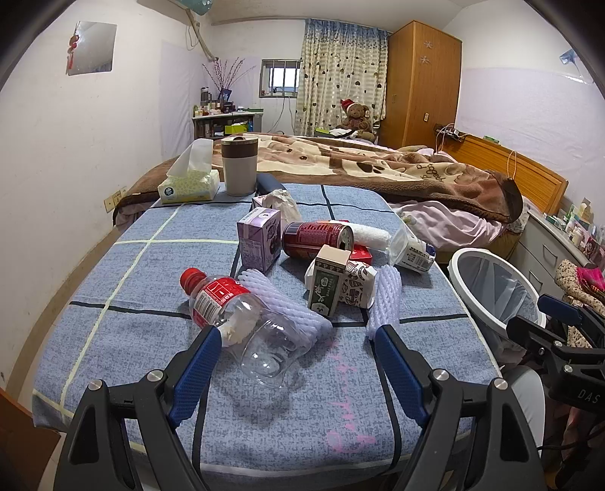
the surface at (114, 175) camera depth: 106.5 cm.
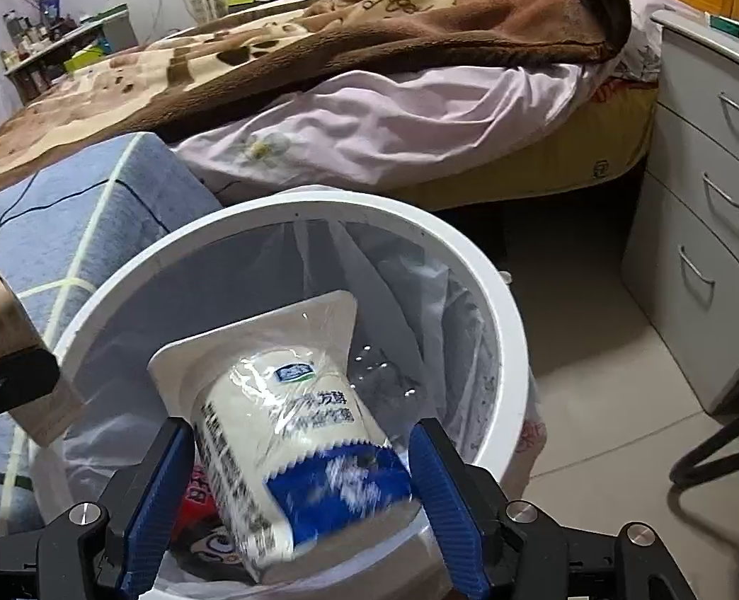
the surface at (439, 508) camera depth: 9.0 cm.
